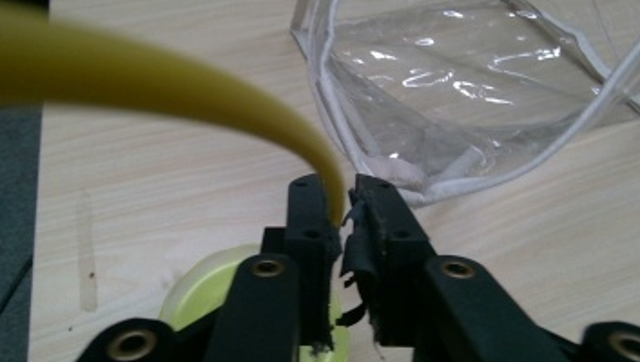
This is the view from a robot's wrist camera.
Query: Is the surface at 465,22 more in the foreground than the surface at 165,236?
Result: no
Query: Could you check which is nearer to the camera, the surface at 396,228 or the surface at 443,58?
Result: the surface at 396,228
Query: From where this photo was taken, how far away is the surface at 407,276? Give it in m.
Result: 0.079 meters
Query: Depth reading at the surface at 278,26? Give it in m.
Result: 0.391 meters
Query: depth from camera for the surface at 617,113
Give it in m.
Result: 0.345 meters
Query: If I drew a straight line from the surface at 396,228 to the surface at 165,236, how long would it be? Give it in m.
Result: 0.207 meters
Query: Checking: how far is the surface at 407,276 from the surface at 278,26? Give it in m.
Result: 0.362 meters
